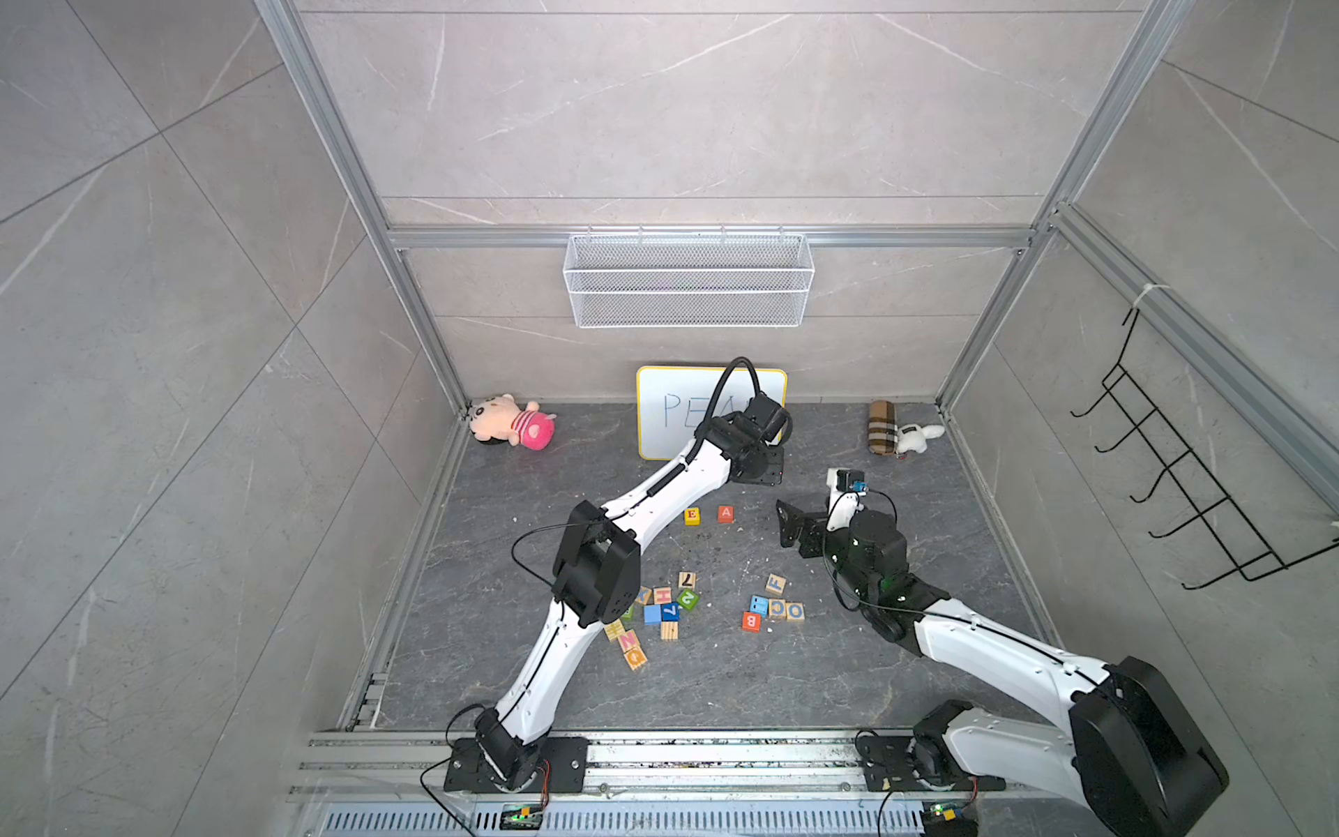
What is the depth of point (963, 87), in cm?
77.4
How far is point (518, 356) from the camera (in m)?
1.157
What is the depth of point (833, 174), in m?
0.866
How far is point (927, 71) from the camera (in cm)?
75.5
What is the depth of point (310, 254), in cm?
78.0
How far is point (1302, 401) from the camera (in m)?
0.565
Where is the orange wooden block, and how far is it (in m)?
(635, 658), 0.842 m
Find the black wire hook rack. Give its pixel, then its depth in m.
(1253, 554), 0.595 m
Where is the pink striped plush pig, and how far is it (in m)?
(494, 419), 1.100 m
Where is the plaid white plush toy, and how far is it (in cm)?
(885, 437), 111.9 cm
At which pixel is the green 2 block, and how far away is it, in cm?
(687, 599), 90.6 cm
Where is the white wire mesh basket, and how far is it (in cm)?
(610, 289), 95.5 cm
